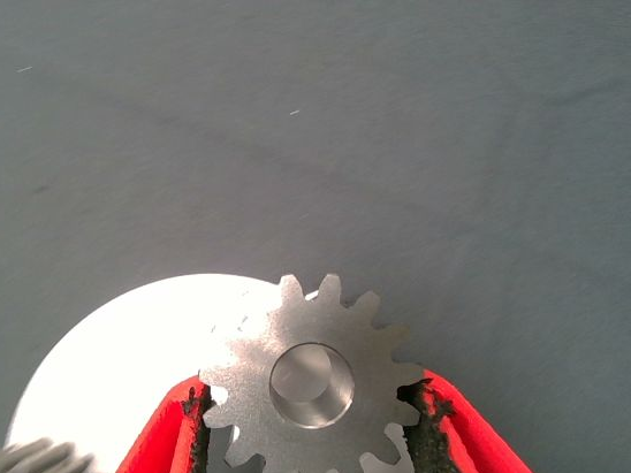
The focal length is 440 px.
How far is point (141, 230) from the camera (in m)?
0.164
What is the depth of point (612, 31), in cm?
16.1
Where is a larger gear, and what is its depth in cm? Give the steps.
Position in the image: (312, 413)
Edge pixels: (251, 335), (396, 460)
Apparent size = √((396 − 251)² + (460 − 335)²) = 191 px
True size ≈ 3.4 cm
Distance = focal length × true size ÷ apparent size = 440 × 3.4 ÷ 191 = 7.8 cm
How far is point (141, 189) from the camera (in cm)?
16.6
